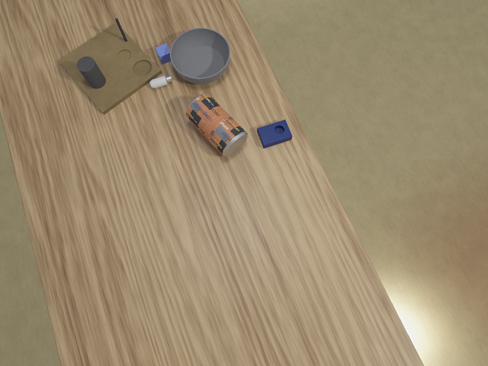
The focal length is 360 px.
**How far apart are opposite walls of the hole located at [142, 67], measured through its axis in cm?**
4.1 centimetres

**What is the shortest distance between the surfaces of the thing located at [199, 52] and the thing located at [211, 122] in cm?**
3.9 centimetres

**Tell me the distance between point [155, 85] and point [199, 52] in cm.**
13.1 centimetres

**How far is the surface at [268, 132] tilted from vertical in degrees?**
90 deg

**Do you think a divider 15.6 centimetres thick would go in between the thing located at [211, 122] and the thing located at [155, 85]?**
no

